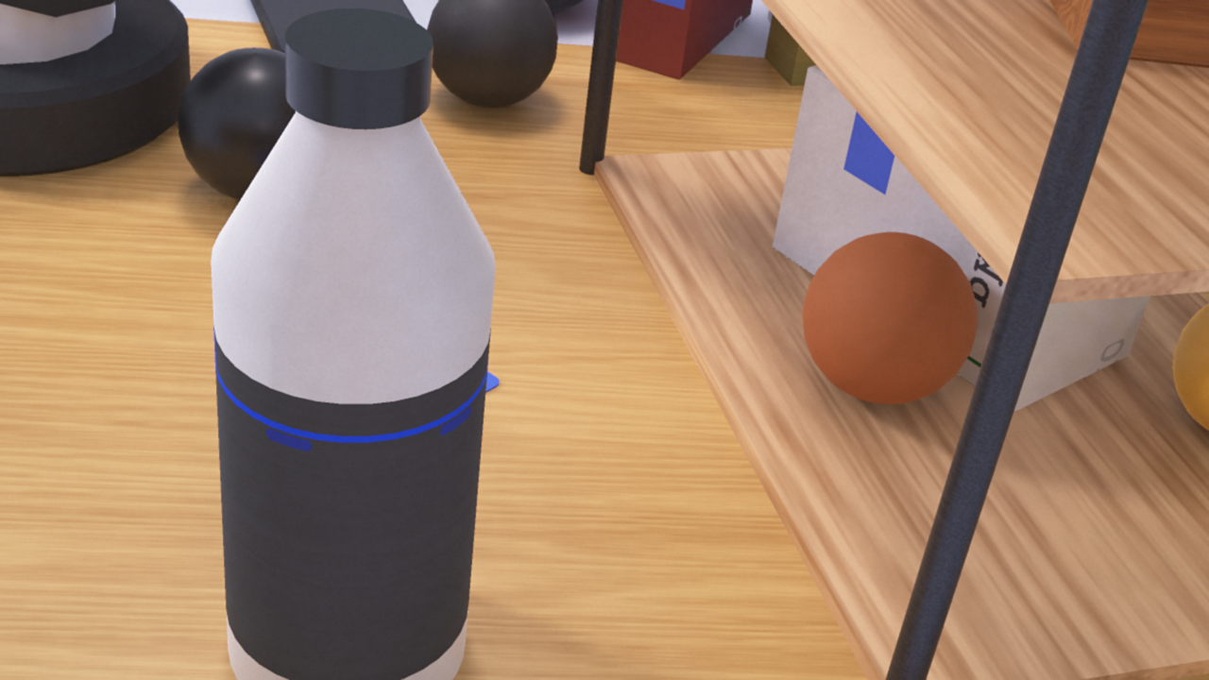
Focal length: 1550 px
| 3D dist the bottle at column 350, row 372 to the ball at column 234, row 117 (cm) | 25.6 |
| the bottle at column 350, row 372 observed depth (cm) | 32.8 |
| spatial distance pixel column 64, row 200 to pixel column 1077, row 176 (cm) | 40.1 |
